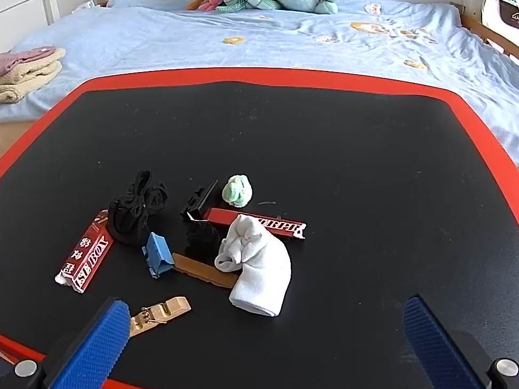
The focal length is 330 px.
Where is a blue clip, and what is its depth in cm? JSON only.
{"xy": [158, 255], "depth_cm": 23.9}
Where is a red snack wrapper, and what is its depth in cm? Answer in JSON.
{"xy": [86, 256], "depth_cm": 24.1}
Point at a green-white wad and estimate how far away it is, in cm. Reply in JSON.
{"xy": [239, 188], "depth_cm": 29.0}
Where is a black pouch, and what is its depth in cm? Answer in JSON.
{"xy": [134, 208], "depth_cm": 25.6}
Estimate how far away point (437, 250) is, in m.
0.25
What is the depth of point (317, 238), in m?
0.27
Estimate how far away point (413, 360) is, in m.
0.19
